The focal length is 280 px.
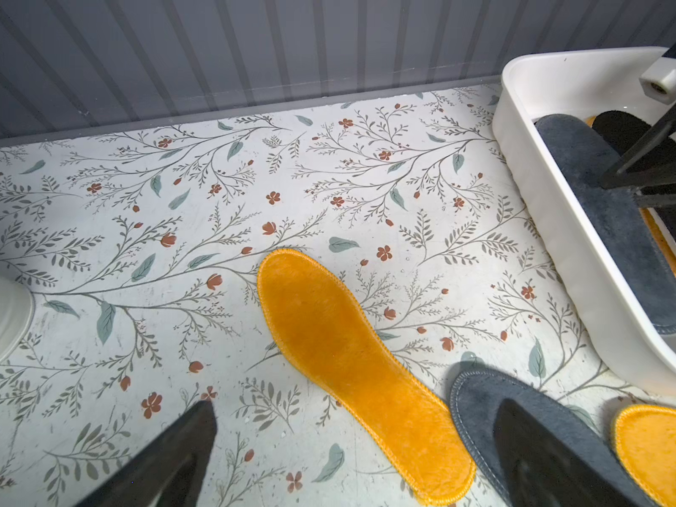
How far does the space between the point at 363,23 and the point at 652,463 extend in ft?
1.656

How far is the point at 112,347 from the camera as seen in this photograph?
265 mm

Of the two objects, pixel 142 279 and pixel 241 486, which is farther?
pixel 142 279

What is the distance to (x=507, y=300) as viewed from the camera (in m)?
0.265

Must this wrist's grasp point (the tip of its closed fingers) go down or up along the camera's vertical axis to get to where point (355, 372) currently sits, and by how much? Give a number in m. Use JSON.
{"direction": "down", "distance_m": 0.041}

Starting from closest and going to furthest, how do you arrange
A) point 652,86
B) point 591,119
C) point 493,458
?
1. point 493,458
2. point 652,86
3. point 591,119

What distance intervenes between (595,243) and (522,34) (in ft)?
1.240

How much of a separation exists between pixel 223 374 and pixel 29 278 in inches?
8.99

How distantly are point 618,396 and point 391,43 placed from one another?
45.7 centimetres

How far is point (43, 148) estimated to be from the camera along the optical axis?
0.390 metres

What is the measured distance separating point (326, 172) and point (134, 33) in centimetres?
27.7

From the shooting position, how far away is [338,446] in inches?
8.73

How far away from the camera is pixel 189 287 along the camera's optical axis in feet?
0.950

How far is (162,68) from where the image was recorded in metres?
0.391

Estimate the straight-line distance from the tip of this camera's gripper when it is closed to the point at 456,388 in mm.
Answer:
168

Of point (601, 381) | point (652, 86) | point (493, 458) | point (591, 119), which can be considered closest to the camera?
point (493, 458)

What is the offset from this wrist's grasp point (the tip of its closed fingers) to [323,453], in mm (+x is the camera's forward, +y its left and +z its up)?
(125, 16, -94)

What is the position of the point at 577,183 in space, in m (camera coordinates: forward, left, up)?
(0.290, -0.257, 0.070)

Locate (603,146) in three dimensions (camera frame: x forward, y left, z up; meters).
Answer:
(0.311, -0.308, 0.116)

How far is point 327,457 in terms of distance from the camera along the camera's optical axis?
218mm

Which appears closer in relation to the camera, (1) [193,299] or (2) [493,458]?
(2) [493,458]

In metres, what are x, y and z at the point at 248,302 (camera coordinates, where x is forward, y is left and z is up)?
(0.279, 0.085, -0.044)

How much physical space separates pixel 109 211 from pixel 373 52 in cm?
38.9

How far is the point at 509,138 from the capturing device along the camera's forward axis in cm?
31.6

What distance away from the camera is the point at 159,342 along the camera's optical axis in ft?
0.870

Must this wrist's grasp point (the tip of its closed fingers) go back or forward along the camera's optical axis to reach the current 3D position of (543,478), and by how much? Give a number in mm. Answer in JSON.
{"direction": "back", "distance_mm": 26}

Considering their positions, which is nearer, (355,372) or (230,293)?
(355,372)
